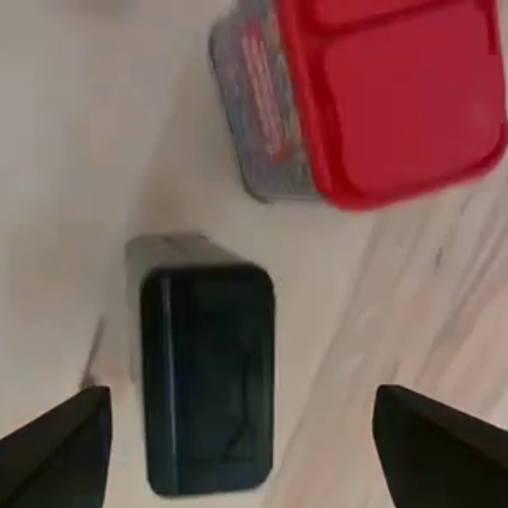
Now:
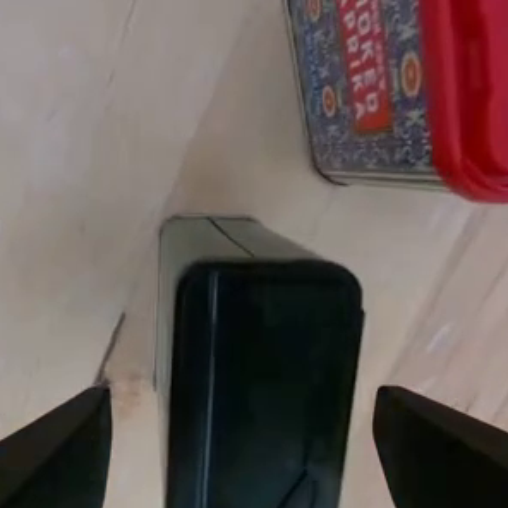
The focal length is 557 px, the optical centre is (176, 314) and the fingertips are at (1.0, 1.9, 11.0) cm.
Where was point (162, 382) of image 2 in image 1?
[137, 372]
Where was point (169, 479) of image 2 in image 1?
[147, 438]
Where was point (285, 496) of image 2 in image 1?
[233, 437]
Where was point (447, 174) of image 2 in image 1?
[325, 196]
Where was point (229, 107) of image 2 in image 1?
[174, 146]
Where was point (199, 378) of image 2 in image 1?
[162, 354]
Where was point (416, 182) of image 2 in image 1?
[316, 201]
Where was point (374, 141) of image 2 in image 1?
[282, 172]
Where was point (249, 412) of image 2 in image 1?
[200, 376]
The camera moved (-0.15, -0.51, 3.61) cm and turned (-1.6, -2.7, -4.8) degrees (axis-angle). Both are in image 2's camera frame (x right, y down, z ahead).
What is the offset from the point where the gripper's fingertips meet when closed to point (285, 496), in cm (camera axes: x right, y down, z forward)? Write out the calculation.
Match in image 1: (233, 437)
Lens distortion: small
Without the rotation = (233, 437) rotated by (1.6, 2.7, 4.8) degrees = (249, 427)
Shift in y = 427 - 496 = -69 px
Pixels from centre = 427 - 314 = 113 px
Depth = (focal length · move down - pixels from centre · move ahead) / shift = (557 · (-0.51) - 113 · 3.61) / (-69) = (-284.07 - 407.93) / (-69) = -692 / (-69) = 10.0 cm
Right of the camera = (x - centre x) · depth / focal length = (285 - 176) · 10.0 / 557 = 2.0 cm
Down from the camera = (y - centre y) · depth / focal length = (496 - 314) · 10.0 / 557 = 3.3 cm
From the fingertips = (right, down, depth) - fingertips = (2.0, 3.3, 10.0) - (1.0, 1.9, 11.0) = (1.0, 1.4, -1.0) cm
If I closed now, would that point be between the fingertips? yes
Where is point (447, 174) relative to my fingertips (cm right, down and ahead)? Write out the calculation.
Match in image 1: (325, 196)
Lens distortion: small
Without the rotation = (325, 196) rotated by (1.6, 2.7, 4.8) degrees = (365, 192)
Shift in x = 365 - 447 = -82 px
Pixels from centre = 365 - 176 = 189 px
Depth = (focal length · move right - pixels from centre · move ahead) / shift = (557 · (-0.15) - 189 · 3.61) / (-82) = (-83.55 - 682.29) / (-82) = -765.84 / (-82) = 9.3 cm
Right of the camera = (x - centre x) · depth / focal length = (447 - 176) · 9.3 / 557 = 4.5 cm
Down from the camera = (y - centre y) · depth / focal length = (174 - 314) · 9.3 / 557 = -2.3 cm
From the fingertips = (right, down, depth) - fingertips = (4.5, -2.3, 9.3) - (1.0, 1.9, 11.0) = (3.5, -4.2, -1.7) cm
If I closed now, would that point be between the fingertips? no
